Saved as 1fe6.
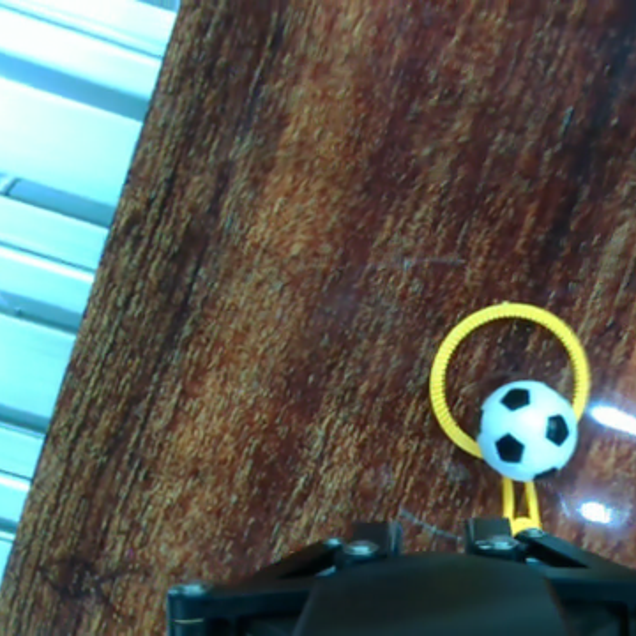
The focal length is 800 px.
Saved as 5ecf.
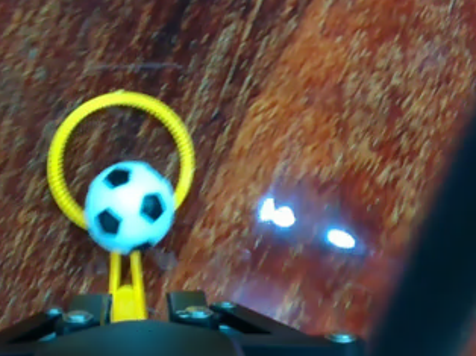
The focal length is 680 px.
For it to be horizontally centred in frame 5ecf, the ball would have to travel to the right.
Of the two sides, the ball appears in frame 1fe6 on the right.
